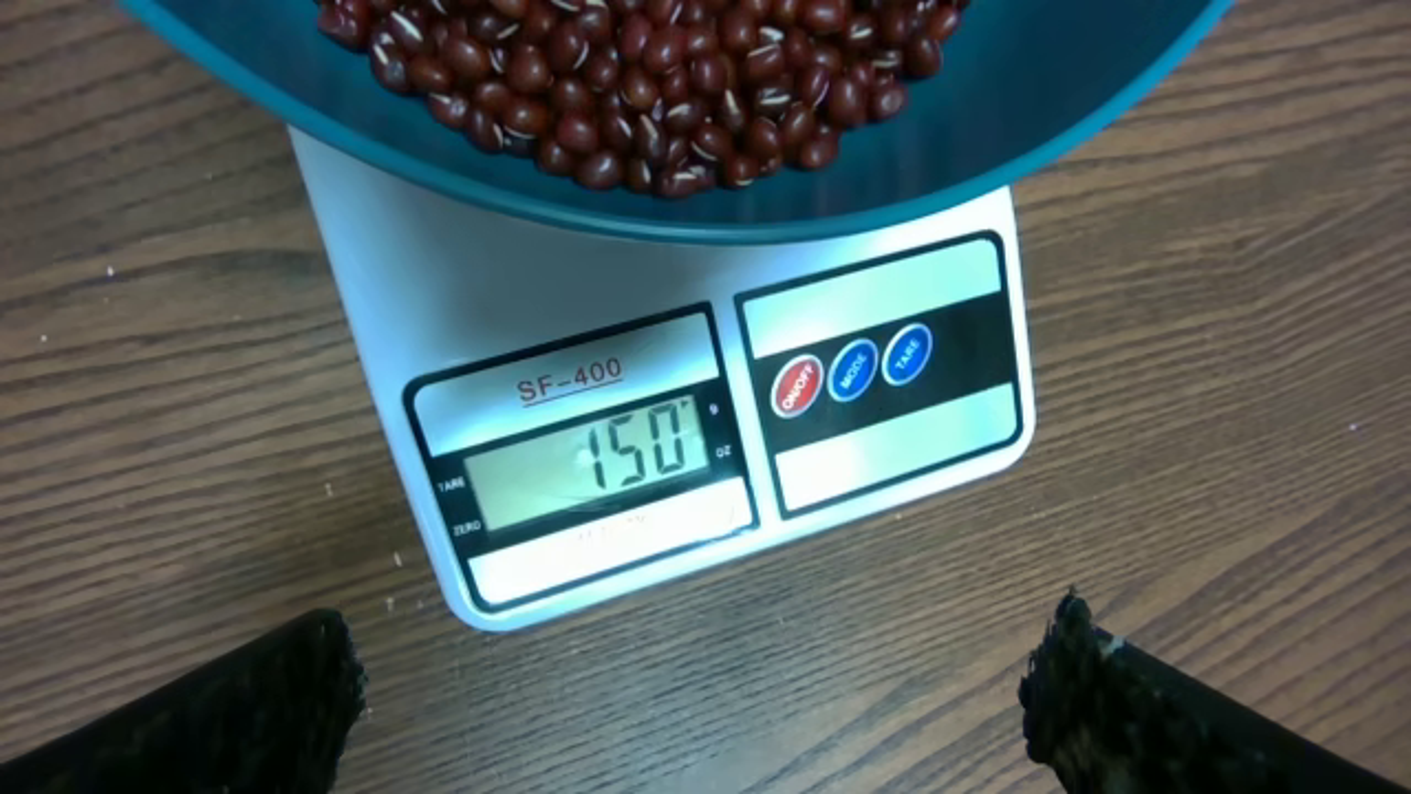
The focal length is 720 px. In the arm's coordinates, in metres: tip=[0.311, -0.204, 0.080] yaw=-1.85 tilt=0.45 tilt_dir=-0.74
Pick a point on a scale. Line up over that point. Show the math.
Scale: at (664, 554)
Spot straight below the gripper: (637, 527)
Offset right in the picture: about 0.006 m
Offset up in the picture: about -0.008 m
Picture right, in the arm's axes = (cos(yaw), sin(yaw)) = (cos(-1.85), sin(-1.85)) = (-0.276, -0.961)
Picture up, in the arm's axes = (-sin(yaw), cos(yaw)) = (0.961, -0.276)
Move = offset right * picture right + offset up * picture up = 0.006 * (-0.276, -0.961) + (-0.008) * (0.961, -0.276) = (-0.009, -0.004) m
Target = tip + move = (0.311, -0.204) + (-0.009, -0.004) = (0.302, -0.208) m
Length of the move = sqrt((-0.009)^2 + (-0.004)^2) = 0.010 m
Lined up already (within 0.02 m)? 0.010 < 0.02, so yes
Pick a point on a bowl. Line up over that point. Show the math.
Bowl: at (1059, 111)
Spot straight below the gripper: (637, 527)
Offset right in the picture: about 0.049 m
Offset up in the picture: about 0.073 m
Picture right, in the arm's axes = (cos(yaw), sin(yaw)) = (cos(-1.85), sin(-1.85)) = (-0.276, -0.961)
Picture up, in the arm's axes = (-sin(yaw), cos(yaw)) = (0.961, -0.276)
Move = offset right * picture right + offset up * picture up = 0.049 * (-0.276, -0.961) + 0.073 * (0.961, -0.276) = (0.057, -0.067) m
Target = tip + move = (0.311, -0.204) + (0.057, -0.067) = (0.368, -0.271) m
Length of the move = sqrt(0.057^2 + (-0.067)^2) = 0.088 m
Lined up already (within 0.02 m)? 0.088 >= 0.02, so no
